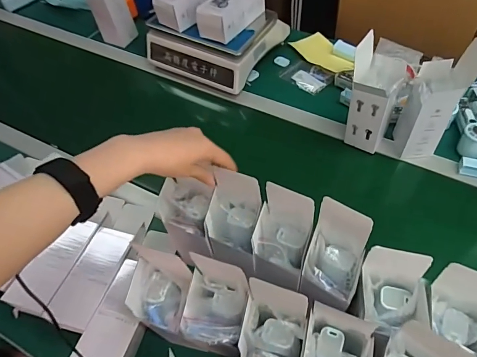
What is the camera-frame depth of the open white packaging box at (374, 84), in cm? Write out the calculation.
Opposite edges: (371, 30), (371, 154)
Physical size parallel to the image plane ≈ 24.8 cm
Size in pixels = 154 - 30 = 124 px
Focal length ≈ 360 px
Depth = focal length × physical size / size in pixels = 360 × 24.8 / 124 = 72.0 cm
